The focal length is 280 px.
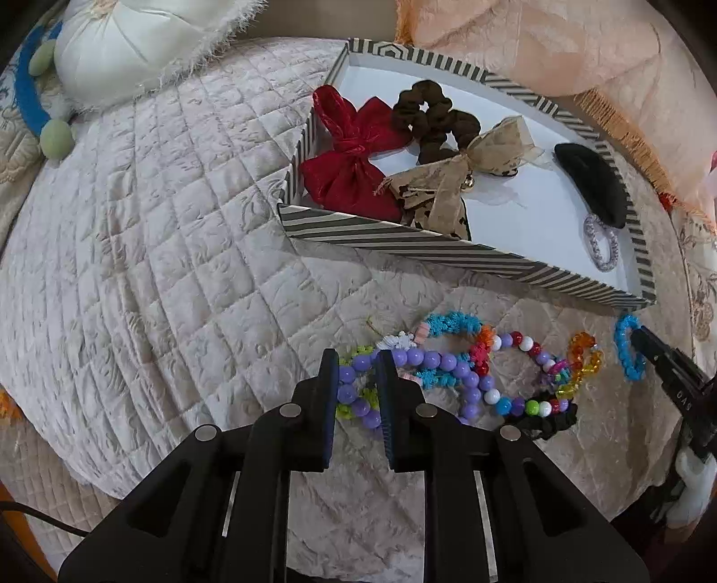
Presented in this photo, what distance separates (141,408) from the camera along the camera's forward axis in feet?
0.394

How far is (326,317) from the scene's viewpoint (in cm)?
14.9

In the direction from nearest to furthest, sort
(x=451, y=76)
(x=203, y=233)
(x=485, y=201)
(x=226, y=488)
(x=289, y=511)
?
(x=226, y=488)
(x=289, y=511)
(x=203, y=233)
(x=485, y=201)
(x=451, y=76)

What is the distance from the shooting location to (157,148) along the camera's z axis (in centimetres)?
17.8

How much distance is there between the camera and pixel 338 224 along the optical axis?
0.135 meters

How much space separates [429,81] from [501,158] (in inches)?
2.87

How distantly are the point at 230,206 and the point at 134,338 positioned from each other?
0.109 metres

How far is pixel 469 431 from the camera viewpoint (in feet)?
0.229

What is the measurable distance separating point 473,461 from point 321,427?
0.045m

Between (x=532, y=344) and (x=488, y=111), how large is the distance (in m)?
0.232

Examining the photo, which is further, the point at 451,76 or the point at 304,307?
the point at 451,76

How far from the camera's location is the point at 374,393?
5.26 inches

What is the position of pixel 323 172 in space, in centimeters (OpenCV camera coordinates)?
(-1.8, -6.8, 14.4)

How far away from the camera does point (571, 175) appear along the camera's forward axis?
202 millimetres

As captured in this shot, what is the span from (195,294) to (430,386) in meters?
0.145

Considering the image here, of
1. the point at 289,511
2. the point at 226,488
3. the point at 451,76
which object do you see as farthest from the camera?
the point at 451,76

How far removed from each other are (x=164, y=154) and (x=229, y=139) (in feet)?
0.211

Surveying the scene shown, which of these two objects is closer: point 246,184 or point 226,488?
point 226,488

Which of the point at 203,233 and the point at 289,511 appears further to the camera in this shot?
the point at 203,233

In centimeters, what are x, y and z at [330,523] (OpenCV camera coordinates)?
(-1.4, 12.7, 11.4)

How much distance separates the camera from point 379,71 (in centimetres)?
21.7

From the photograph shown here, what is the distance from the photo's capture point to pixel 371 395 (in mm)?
133

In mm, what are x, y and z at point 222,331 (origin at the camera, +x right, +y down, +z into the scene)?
(-74, 21, 142)
